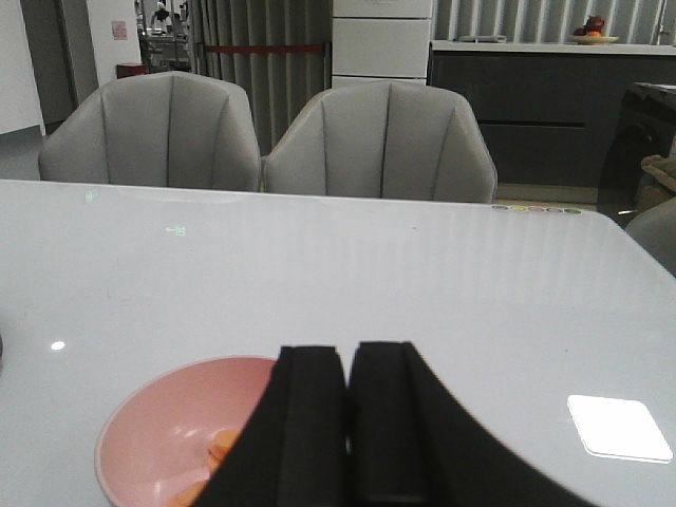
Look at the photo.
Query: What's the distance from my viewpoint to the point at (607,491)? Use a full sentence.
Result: Measured from the camera, the point at (607,491) is 345 millimeters away.
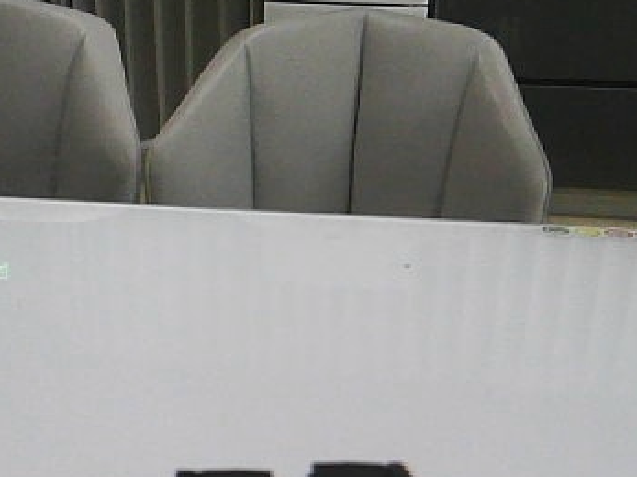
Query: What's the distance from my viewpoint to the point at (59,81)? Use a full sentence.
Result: Measured from the camera, the point at (59,81) is 1149 millimeters away.
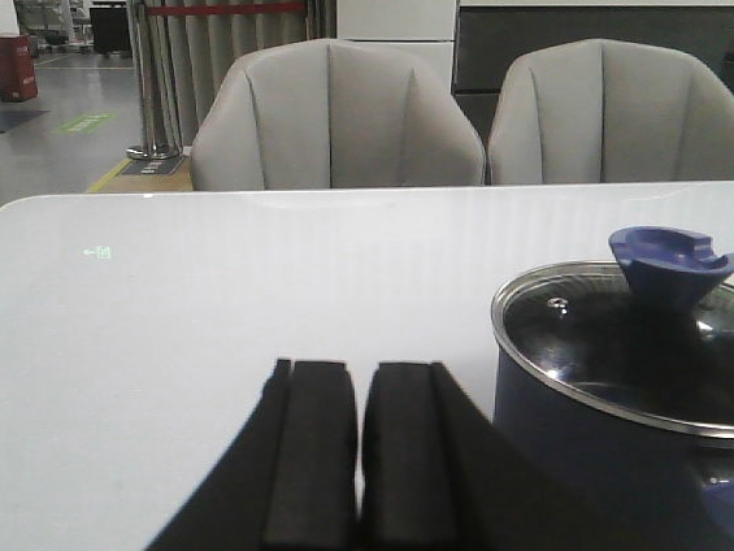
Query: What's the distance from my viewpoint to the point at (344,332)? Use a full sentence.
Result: Measured from the camera, the point at (344,332) is 534 millimeters away.
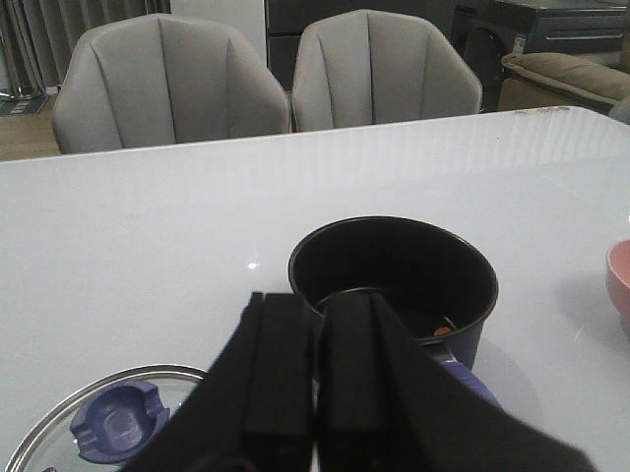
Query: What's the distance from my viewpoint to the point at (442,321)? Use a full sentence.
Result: Measured from the camera, the point at (442,321) is 474 millimeters away.
